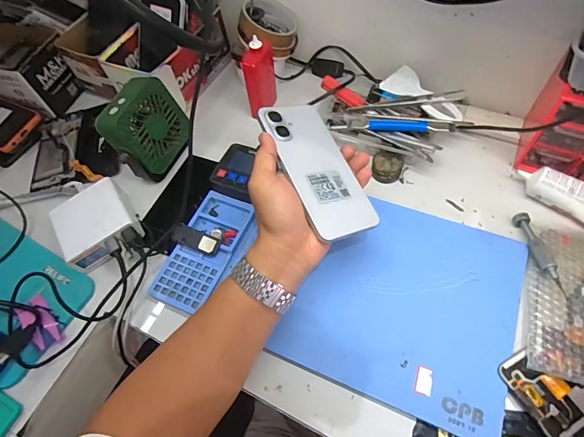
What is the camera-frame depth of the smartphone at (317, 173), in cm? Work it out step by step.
Edge pixels: (282, 107), (351, 235)
Physical size across the line of sight ~ 15.2 cm
Size in the image = sqrt((351 - 282)**2 + (235 - 107)**2) = 145 px
Focal length ~ 370 px
Depth = focal length * physical size / size in the image = 370 * 15.2 / 145 = 38.8 cm
